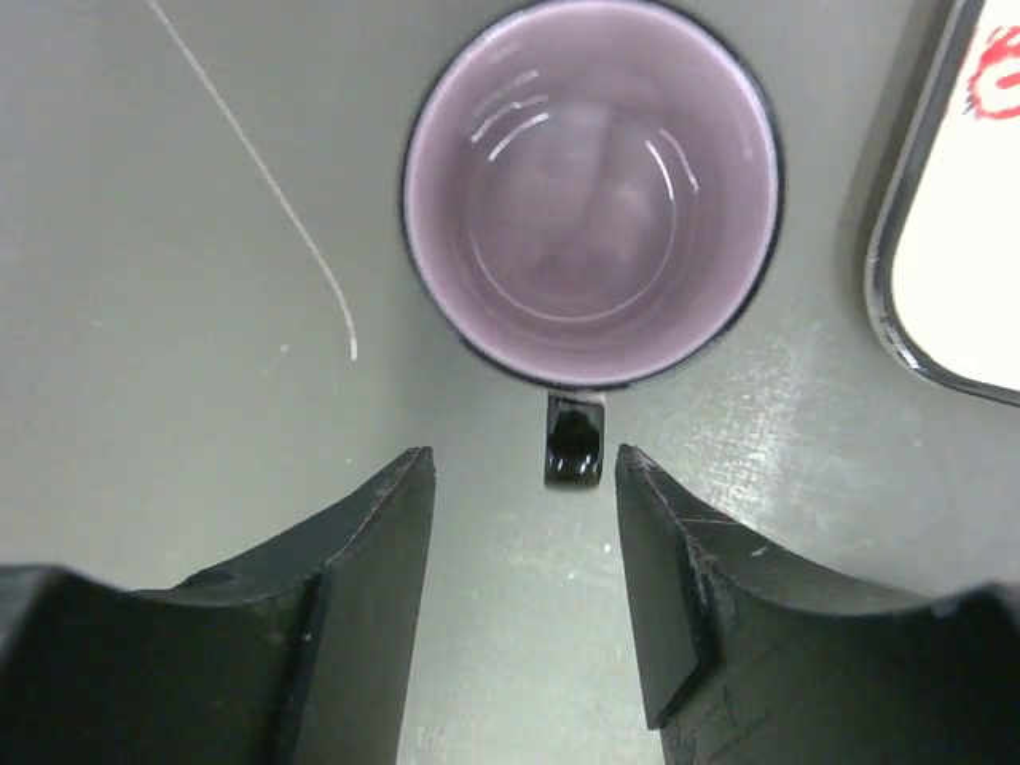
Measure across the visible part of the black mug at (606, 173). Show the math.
Real span ≈ 8.5 cm
Endpoints: (465, 341), (719, 42)
Span in pixels = √((719 − 465)² + (341 − 42)²) = 392 px
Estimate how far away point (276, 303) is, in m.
0.232
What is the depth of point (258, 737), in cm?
6.2
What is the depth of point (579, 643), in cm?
25.8
